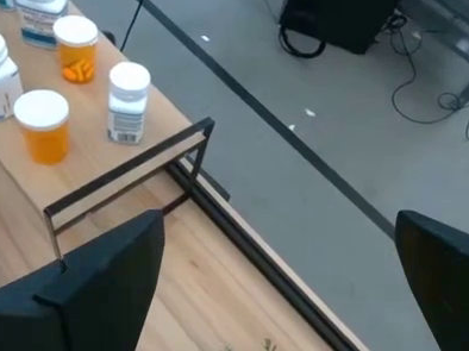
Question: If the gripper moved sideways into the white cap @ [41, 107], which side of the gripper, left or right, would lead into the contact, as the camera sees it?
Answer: left

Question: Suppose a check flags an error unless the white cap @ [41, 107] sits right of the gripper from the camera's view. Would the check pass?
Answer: no

